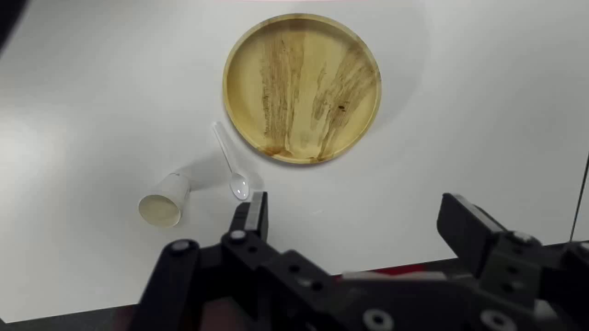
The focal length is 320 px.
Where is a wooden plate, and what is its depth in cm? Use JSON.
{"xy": [302, 88], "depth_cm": 53.2}
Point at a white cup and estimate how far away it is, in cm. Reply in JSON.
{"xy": [165, 195], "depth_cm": 56.3}
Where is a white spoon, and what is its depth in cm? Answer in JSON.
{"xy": [232, 163], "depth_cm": 63.9}
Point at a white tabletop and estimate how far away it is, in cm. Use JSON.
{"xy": [483, 105], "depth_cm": 56.7}
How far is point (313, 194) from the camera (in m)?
0.67
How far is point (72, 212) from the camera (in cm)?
71.0
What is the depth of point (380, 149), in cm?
61.4
